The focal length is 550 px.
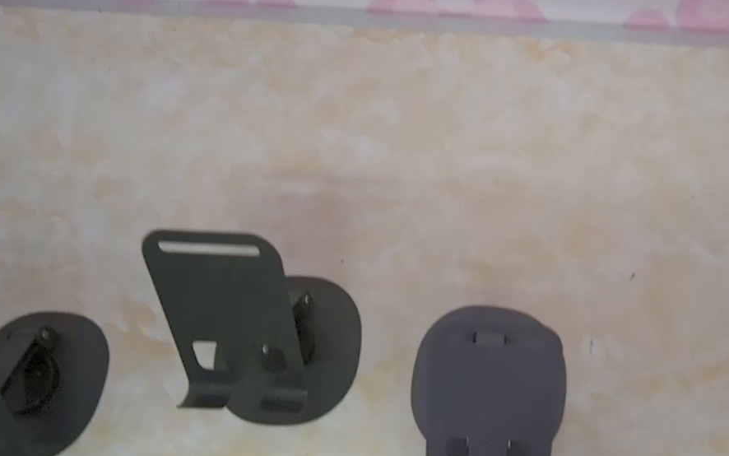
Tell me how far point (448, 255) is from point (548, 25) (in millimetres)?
196

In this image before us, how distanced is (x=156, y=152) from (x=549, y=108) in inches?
10.39

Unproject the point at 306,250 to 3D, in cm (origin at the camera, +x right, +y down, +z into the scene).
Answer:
(-3.2, 1.5, 34.6)

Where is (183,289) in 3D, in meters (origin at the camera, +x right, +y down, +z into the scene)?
(-0.073, 0.026, 0.243)

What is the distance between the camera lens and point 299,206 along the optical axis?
36.4cm

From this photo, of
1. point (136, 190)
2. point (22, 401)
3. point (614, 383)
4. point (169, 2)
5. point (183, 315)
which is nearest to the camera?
point (183, 315)

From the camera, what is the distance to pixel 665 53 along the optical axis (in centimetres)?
36.9

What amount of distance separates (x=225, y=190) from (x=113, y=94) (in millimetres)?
124

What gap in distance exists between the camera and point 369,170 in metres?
0.367

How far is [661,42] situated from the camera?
14.95 inches

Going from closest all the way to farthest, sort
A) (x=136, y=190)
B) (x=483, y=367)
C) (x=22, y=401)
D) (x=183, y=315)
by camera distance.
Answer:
1. (x=483, y=367)
2. (x=183, y=315)
3. (x=22, y=401)
4. (x=136, y=190)

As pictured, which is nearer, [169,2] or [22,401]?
[22,401]

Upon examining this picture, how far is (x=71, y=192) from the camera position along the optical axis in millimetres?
402

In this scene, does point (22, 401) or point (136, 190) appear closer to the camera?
point (22, 401)

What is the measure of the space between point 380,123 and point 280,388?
191 millimetres

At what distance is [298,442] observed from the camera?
290mm

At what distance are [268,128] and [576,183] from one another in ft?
0.680

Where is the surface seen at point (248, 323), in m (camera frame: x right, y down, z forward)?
(-0.048, 0.040, 0.245)

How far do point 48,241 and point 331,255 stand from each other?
7.20 inches

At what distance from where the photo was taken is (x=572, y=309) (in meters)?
0.295

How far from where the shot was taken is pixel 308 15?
453 mm

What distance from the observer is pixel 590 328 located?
0.288m

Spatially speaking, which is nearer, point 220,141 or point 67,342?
point 67,342
